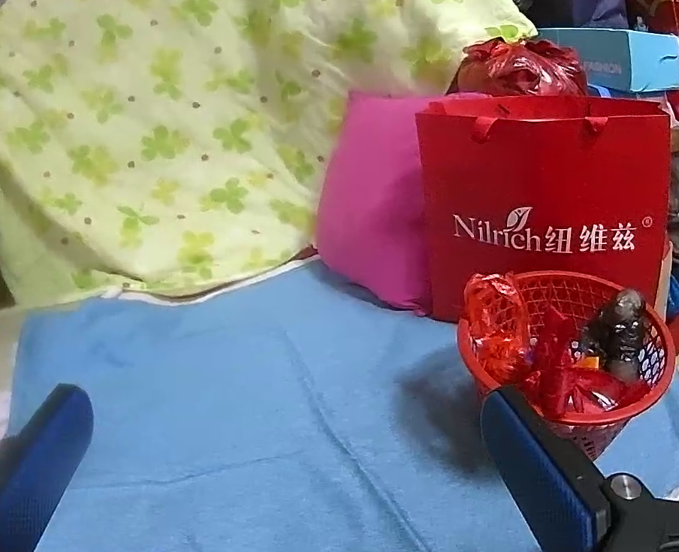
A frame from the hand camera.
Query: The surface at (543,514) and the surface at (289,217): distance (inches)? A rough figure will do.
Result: They're about 43 inches apart.
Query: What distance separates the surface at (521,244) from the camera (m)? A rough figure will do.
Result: 0.55 meters or so.
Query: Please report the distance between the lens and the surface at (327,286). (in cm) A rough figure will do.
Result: 91 centimeters.
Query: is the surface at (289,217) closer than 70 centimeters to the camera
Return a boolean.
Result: False
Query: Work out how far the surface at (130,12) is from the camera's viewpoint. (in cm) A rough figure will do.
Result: 98 centimeters or so.
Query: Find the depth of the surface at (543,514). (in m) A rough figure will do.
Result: Somewhere near 0.08 meters.
